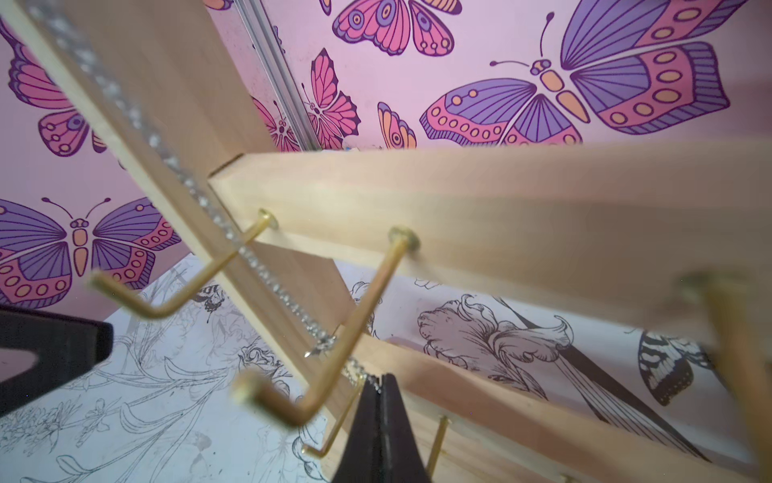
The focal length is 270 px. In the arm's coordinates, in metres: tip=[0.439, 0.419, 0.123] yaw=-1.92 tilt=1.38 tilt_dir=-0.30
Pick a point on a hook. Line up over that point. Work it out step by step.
Hook: at (373, 293)
Spot straight below the gripper: (430, 479)
Error right in the picture ~ 0.017 m, after correcting for the viewing angle (in raw pixels, the point is left of the landing spot)
Error up in the picture ~ -0.015 m, after correcting for the viewing angle (in raw pixels, the point is above the landing spot)
Picture right, in the arm's axes = (cos(yaw), sin(yaw)) = (cos(-1.92), sin(-1.92)) = (-0.342, -0.940)
Picture up, in the arm's axes = (-sin(yaw), cos(yaw)) = (0.940, -0.342)
Move = error right * picture right + error up * picture up = 0.017 * (-0.342, -0.940) + (-0.015) * (0.940, -0.342) = (-0.020, -0.011) m
Goal = tip + move = (0.439, 0.419) + (-0.020, -0.011) = (0.419, 0.408) m
Length of the move = sqrt((-0.020)**2 + (-0.011)**2) = 0.023 m
Lined up before moving (within 0.02 m)? 0.023 >= 0.02, so no
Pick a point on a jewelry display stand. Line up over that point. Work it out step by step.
Jewelry display stand: at (501, 200)
Spot straight below the gripper: (430, 479)
Error right in the picture ~ 0.038 m
Error up in the picture ~ -0.011 m, after correcting for the viewing angle (in raw pixels, the point is above the landing spot)
Picture right, in the arm's axes = (cos(yaw), sin(yaw)) = (cos(-1.92), sin(-1.92)) = (-0.342, -0.940)
Picture up, in the arm's axes = (-sin(yaw), cos(yaw)) = (0.940, -0.342)
Move = error right * picture right + error up * picture up = 0.038 * (-0.342, -0.940) + (-0.011) * (0.940, -0.342) = (-0.023, -0.032) m
Goal = tip + move = (0.439, 0.419) + (-0.023, -0.032) = (0.416, 0.387) m
Length of the move = sqrt((-0.023)**2 + (-0.032)**2) = 0.039 m
Lined up before moving (within 0.02 m)? 0.039 >= 0.02, so no
